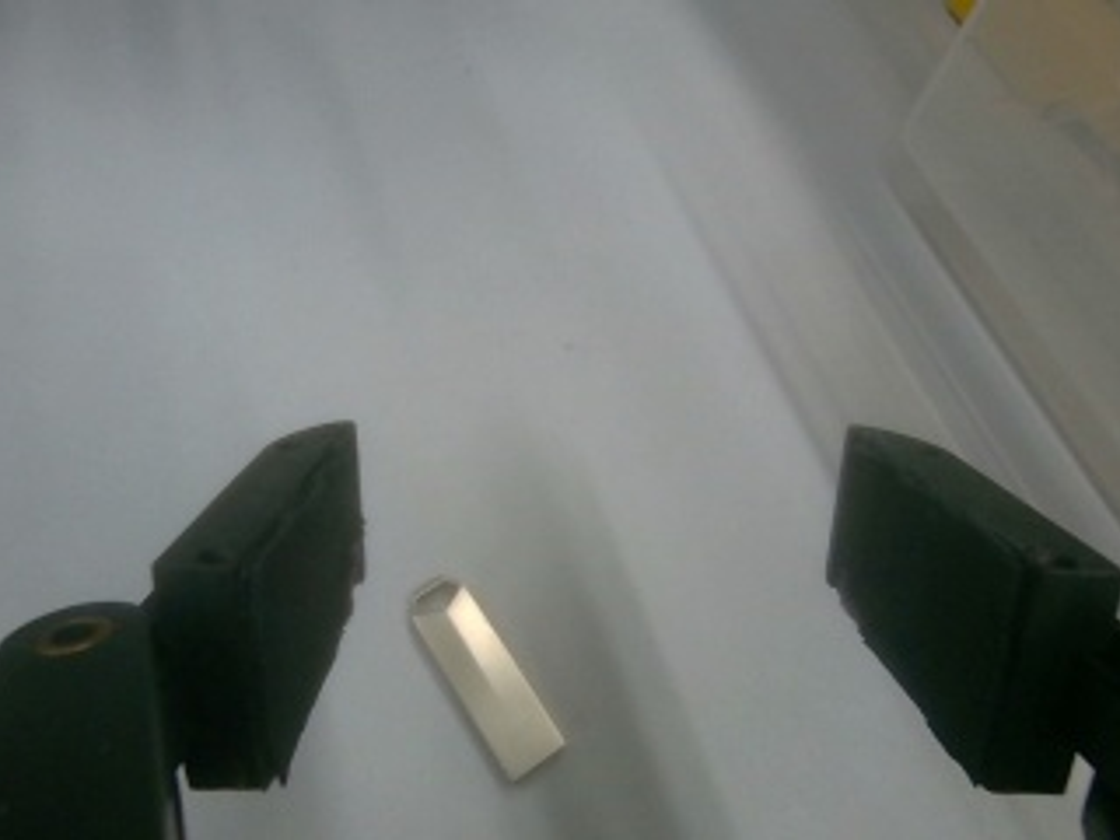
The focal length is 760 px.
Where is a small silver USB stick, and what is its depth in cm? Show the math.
Location: (484, 677)
Edges: (427, 587), (539, 765)
Size in pixels = sqrt((539 - 427)**2 + (765 - 587)**2) = 210 px
True size ~ 3.9 cm
Depth = focal length * true size / size in pixels = 760 * 3.9 / 210 = 14.1 cm
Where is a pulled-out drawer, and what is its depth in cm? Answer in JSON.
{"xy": [1083, 264], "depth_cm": 20.1}
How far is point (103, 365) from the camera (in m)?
0.16
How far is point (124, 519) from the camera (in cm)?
15.0
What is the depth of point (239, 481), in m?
0.08
